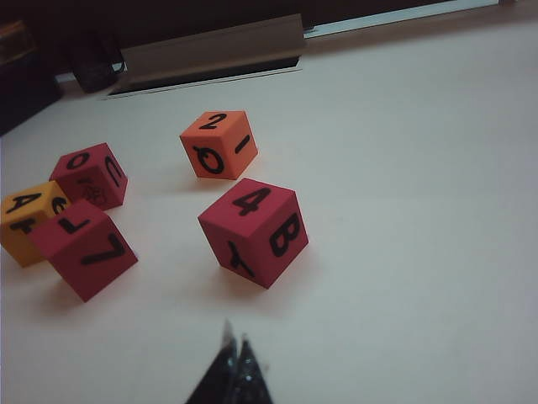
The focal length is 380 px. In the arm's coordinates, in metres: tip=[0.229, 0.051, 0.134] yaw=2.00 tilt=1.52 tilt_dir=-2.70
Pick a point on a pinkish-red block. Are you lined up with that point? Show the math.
Pinkish-red block: pixel (253, 227)
Spot straight below the gripper: below the image
Error right in the image ≈ -0.022 m
Error up in the image ≈ 0.133 m
Image right, in the arm's axes = (cos(yaw), sin(yaw)) = (cos(2.00), sin(2.00)) = (-0.416, 0.909)
Image up, in the arm's axes = (-sin(yaw), cos(yaw)) = (-0.909, -0.416)
Move = error right × image right + error up × image up = -0.022 × (-0.416, 0.909) + 0.133 × (-0.909, -0.416) = (-0.112, -0.075) m
Goal = tip + move = (0.229, 0.051) + (-0.112, -0.075) = (0.117, -0.024) m
Length of the move = √((-0.112)² + (-0.075)²) = 0.135 m
Lined up (within 0.02 m)? 0.135 ≥ 0.02, so no
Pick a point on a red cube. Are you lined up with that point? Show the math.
Red cube: pixel (88, 174)
Spot straight below the gripper: below the image
Error right in the image ≈ -0.199 m
Error up in the image ≈ 0.265 m
Image right, in the arm's axes = (cos(yaw), sin(yaw)) = (cos(2.00), sin(2.00)) = (-0.416, 0.909)
Image up, in the arm's axes = (-sin(yaw), cos(yaw)) = (-0.909, -0.416)
Move = error right × image right + error up × image up = -0.199 × (-0.416, 0.909) + 0.265 × (-0.909, -0.416) = (-0.158, -0.291) m
Goal = tip + move = (0.229, 0.051) + (-0.158, -0.291) = (0.071, -0.240) m
Length of the move = √((-0.158)² + (-0.291)²) = 0.331 m
Lined up (within 0.02 m)? 0.331 ≥ 0.02, so no
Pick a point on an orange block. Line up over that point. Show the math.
Orange block: pixel (219, 145)
Spot straight below the gripper: below the image
Error right in the image ≈ -0.066 m
Error up in the image ≈ 0.273 m
Image right, in the arm's axes = (cos(yaw), sin(yaw)) = (cos(2.00), sin(2.00)) = (-0.416, 0.909)
Image up, in the arm's axes = (-sin(yaw), cos(yaw)) = (-0.909, -0.416)
Move = error right × image right + error up × image up = -0.066 × (-0.416, 0.909) + 0.273 × (-0.909, -0.416) = (-0.221, -0.174) m
Goal = tip + move = (0.229, 0.051) + (-0.221, -0.174) = (0.008, -0.123) m
Length of the move = √((-0.221)² + (-0.174)²) = 0.281 m
Lined up already (within 0.02 m)? 0.281 ≥ 0.02, so no
